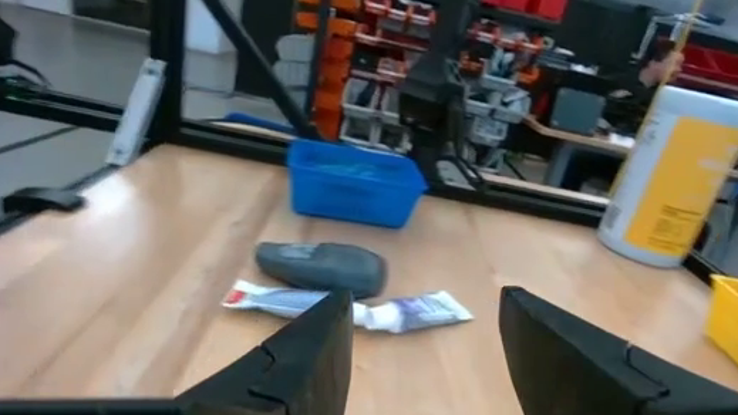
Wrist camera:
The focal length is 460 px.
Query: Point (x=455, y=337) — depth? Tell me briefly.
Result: Depth: 0.36 m.
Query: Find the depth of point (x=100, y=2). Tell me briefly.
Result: Approximately 4.16 m.
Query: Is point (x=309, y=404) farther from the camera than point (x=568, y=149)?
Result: no
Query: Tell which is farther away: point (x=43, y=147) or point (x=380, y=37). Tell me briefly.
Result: Point (x=43, y=147) is more distant.
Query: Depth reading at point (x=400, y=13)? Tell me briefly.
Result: The depth is 2.06 m.
